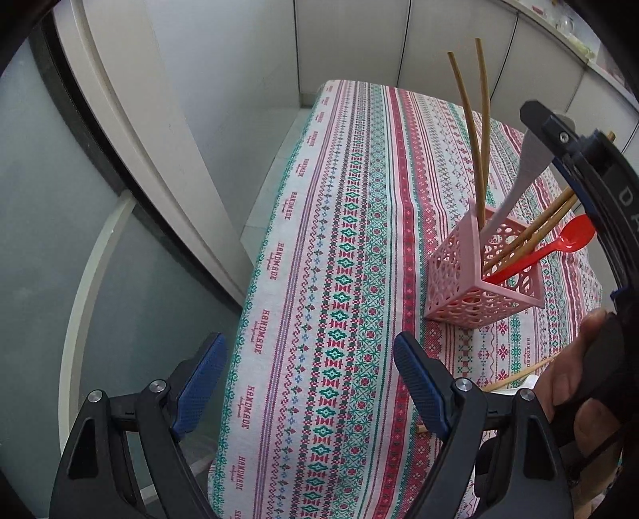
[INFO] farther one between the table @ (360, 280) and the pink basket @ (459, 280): The table.
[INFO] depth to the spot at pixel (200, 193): 217 millimetres.
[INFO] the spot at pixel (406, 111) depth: 389 millimetres.
